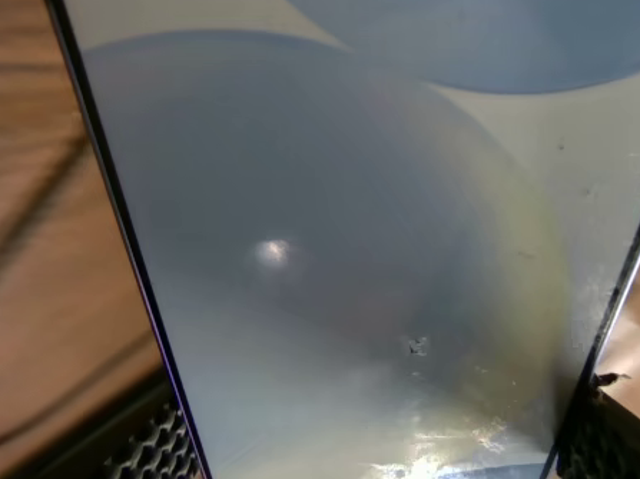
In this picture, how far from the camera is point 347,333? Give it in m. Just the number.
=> 0.076
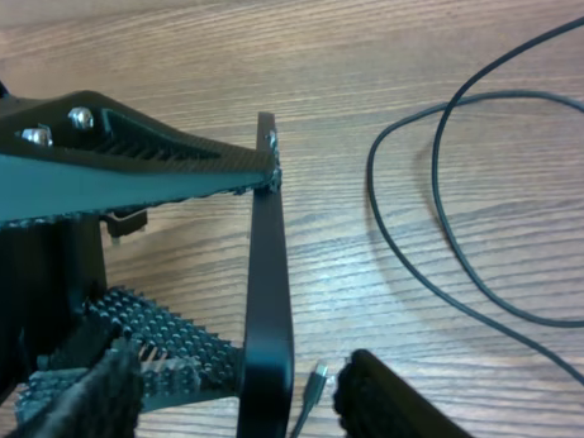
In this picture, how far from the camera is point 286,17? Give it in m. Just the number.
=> 0.433
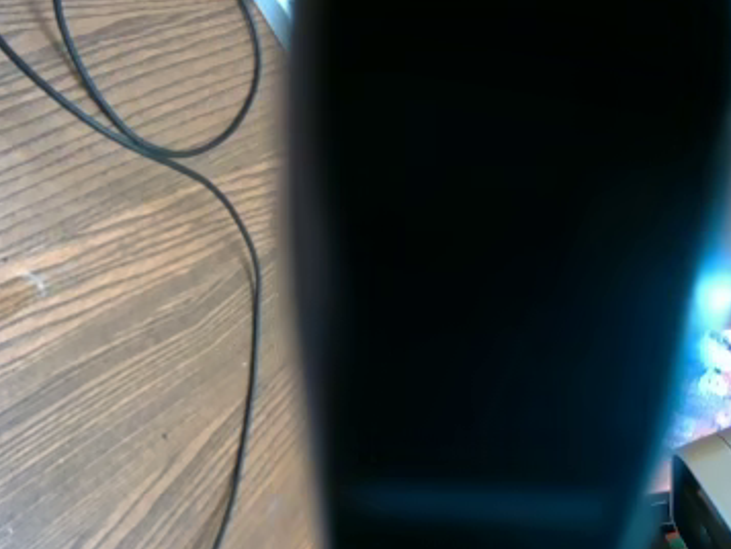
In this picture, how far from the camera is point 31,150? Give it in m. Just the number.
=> 0.396
